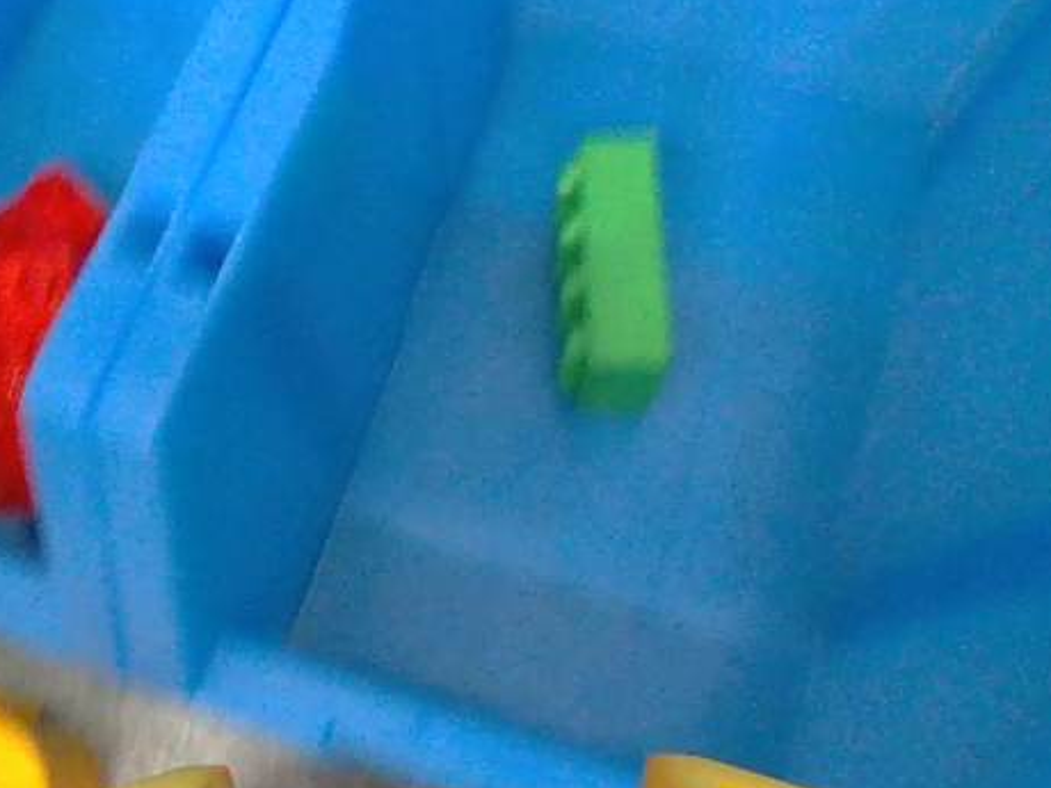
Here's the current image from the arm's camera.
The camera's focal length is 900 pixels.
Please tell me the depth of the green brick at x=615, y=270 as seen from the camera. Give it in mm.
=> Approximately 217 mm.
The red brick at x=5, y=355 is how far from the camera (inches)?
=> I'd estimate 8.5 in.
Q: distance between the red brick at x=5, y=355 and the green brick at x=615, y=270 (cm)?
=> roughly 15.0 cm
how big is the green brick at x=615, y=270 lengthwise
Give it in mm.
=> around 71 mm
